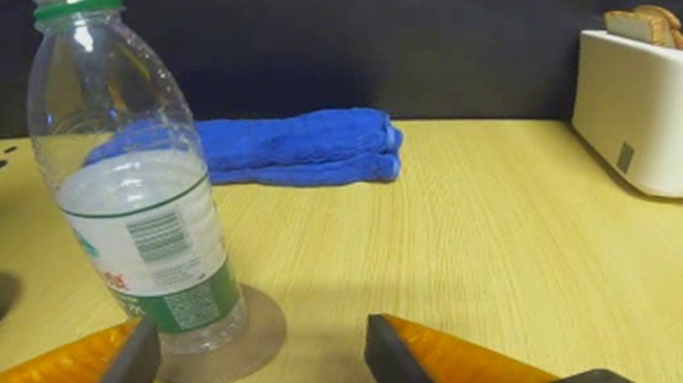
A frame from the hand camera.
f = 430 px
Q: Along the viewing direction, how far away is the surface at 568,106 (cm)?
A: 64 cm
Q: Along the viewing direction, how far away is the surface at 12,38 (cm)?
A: 52 cm
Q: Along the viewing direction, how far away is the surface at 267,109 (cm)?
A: 64 cm
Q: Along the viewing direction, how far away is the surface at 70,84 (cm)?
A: 14 cm
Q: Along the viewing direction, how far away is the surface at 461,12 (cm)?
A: 56 cm
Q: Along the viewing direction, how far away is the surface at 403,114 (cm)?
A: 65 cm
